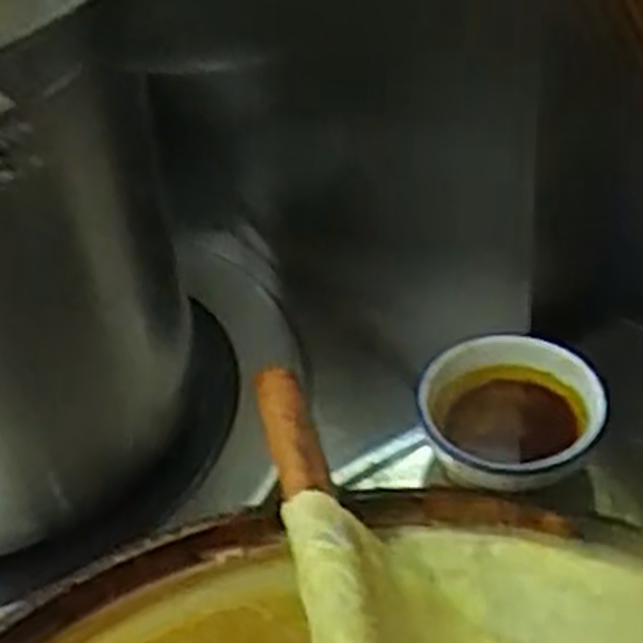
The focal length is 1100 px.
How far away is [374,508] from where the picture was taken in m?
0.594

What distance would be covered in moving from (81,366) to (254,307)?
0.237 m

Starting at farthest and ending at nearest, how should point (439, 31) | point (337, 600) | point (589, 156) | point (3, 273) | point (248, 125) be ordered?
1. point (248, 125)
2. point (589, 156)
3. point (439, 31)
4. point (3, 273)
5. point (337, 600)

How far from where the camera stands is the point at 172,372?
0.909 metres

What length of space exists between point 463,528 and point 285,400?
11.8 cm

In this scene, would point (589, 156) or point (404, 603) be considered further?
point (589, 156)

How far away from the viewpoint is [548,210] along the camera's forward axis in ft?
3.770

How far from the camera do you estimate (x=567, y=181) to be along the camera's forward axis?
1.092 m

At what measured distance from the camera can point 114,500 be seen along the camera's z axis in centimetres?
87.7

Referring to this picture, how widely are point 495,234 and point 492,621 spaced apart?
0.709 m

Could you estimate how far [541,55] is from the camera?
2.959 feet

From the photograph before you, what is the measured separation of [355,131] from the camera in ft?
3.745

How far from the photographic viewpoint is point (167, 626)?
1.854 feet

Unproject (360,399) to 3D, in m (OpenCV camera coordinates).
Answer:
(0.033, 0.067, 0.936)

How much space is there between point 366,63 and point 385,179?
0.189m

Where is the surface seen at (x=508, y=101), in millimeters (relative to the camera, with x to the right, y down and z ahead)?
(169, -198, 989)

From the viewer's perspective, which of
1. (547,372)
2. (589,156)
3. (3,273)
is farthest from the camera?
(589,156)

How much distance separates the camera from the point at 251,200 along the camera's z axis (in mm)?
1277

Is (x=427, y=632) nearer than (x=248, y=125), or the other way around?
(x=427, y=632)

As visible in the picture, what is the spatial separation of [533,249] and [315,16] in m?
0.376

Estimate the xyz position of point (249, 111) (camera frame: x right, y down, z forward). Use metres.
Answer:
(-0.075, -0.222, 1.163)

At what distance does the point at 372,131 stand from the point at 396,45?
158mm

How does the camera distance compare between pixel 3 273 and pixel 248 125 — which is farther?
pixel 248 125
